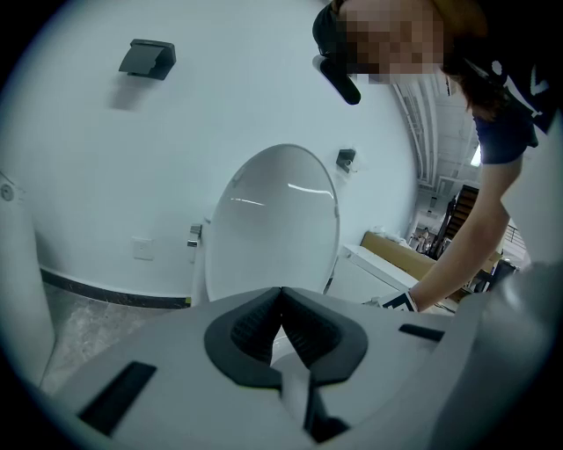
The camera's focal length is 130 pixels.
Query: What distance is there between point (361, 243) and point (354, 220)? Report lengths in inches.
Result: 15.2 inches.
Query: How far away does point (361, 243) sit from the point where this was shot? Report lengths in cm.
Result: 134.4 centimetres.
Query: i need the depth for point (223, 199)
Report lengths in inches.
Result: 9.2 inches.
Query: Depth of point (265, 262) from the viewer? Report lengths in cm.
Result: 30.2 centimetres.
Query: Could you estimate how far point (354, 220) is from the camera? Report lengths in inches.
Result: 44.6 inches.
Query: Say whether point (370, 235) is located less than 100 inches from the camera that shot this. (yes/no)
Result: Yes.
